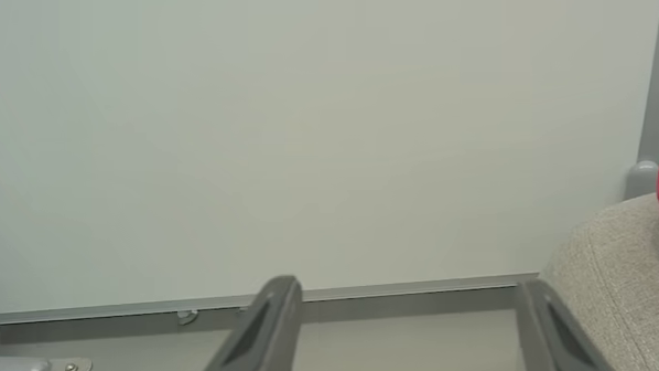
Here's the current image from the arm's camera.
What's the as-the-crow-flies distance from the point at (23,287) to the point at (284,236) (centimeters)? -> About 39.7 centimeters.
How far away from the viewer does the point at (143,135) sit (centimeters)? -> About 67.6 centimeters.
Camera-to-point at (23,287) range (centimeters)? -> About 80.5 centimeters.
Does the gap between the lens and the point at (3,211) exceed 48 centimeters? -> Yep.
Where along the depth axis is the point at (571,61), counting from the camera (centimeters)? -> About 58.2 centimeters.
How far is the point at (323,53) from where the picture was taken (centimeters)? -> About 60.9 centimeters.
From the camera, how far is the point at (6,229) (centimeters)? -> About 75.8 centimeters.
